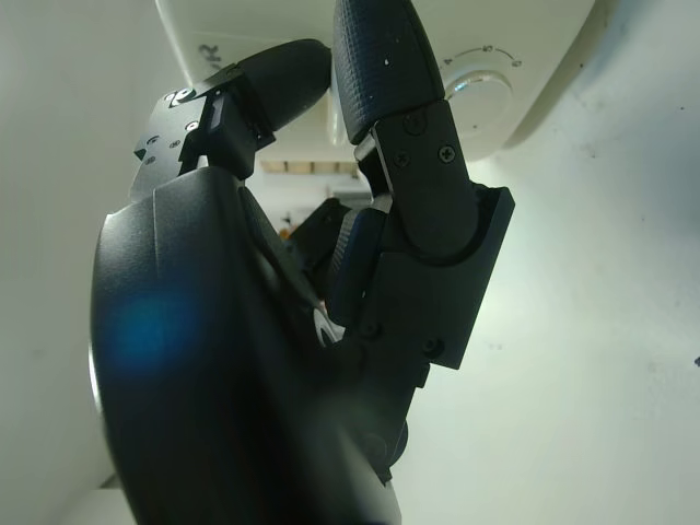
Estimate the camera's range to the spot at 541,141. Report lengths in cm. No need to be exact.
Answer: 16
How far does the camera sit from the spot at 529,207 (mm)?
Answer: 165
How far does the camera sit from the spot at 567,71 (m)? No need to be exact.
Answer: 0.14
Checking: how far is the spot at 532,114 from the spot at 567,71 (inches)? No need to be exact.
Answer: 1
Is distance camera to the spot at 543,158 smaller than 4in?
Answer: No
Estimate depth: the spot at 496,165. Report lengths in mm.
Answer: 197
